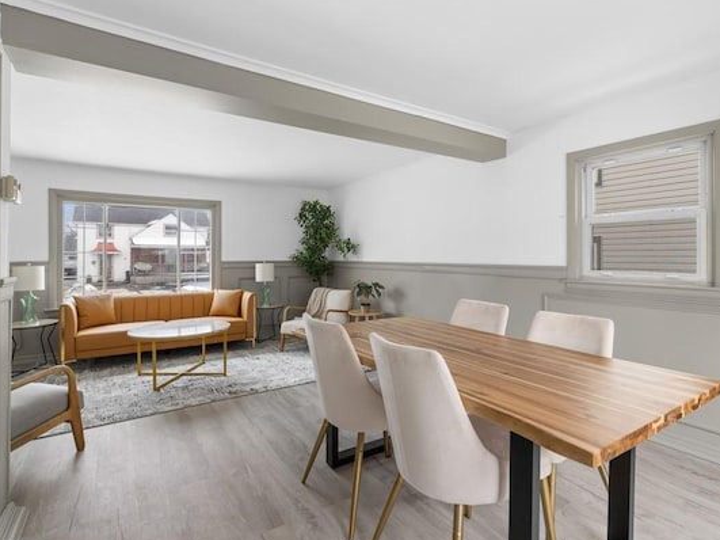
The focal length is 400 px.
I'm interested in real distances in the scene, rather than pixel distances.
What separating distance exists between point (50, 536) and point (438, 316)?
11.5ft

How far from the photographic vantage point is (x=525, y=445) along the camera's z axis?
113cm

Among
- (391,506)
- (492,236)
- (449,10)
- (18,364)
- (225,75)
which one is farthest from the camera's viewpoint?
(18,364)

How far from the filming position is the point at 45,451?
2627mm

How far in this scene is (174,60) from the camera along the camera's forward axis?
2161 millimetres

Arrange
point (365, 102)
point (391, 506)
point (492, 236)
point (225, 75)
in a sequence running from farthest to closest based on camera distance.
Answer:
point (492, 236) > point (365, 102) > point (225, 75) > point (391, 506)

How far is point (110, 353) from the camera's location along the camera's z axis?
454 cm

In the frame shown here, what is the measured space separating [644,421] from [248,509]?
1.75 meters

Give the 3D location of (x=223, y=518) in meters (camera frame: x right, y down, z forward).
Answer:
(-0.63, 1.15, 1.89)

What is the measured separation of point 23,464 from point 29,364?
9.52 feet

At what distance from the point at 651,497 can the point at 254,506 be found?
2008 millimetres

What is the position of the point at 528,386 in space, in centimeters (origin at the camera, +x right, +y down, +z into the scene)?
(60, 41, 138)

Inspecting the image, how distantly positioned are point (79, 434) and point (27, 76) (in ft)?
7.58

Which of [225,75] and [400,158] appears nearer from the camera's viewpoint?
[225,75]

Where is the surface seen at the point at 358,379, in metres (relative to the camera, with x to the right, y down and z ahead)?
(0.00, 0.48, 1.76)

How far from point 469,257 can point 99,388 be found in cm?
372

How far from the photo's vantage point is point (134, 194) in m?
5.51

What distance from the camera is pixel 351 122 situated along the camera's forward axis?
2712 millimetres

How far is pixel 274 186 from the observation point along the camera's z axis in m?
6.41

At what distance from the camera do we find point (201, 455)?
8.28 ft

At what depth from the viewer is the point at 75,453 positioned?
2583mm

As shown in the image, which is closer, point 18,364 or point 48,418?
point 48,418

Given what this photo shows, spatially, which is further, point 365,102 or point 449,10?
point 365,102
